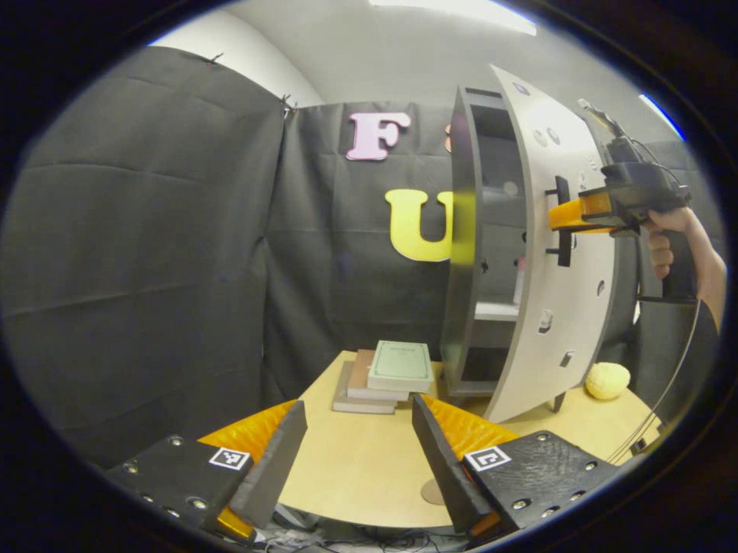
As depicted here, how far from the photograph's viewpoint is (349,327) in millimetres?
815

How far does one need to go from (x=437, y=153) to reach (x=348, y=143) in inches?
12.88

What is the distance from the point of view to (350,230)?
79.0cm

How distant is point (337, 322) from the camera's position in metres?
0.82

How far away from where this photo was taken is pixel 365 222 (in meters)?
0.78

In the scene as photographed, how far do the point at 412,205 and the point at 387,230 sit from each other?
124mm

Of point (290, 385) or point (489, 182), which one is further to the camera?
point (290, 385)

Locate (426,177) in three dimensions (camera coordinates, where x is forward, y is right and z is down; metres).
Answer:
(0.756, 0.196, -0.383)

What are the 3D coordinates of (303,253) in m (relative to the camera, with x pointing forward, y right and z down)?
(0.812, -0.223, -0.091)

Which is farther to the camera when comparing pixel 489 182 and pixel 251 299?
pixel 251 299

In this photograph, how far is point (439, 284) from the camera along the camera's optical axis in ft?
2.54

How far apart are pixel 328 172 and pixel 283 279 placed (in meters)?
0.47

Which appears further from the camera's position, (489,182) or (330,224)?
(330,224)

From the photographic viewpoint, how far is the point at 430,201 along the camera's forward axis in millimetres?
761

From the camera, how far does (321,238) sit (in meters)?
0.80

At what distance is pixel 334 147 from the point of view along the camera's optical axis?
79.3cm

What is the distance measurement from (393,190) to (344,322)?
527 mm

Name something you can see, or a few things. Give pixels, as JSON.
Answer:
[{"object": "cabinet door", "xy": [541, 258]}, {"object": "coaster", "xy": [435, 491]}]
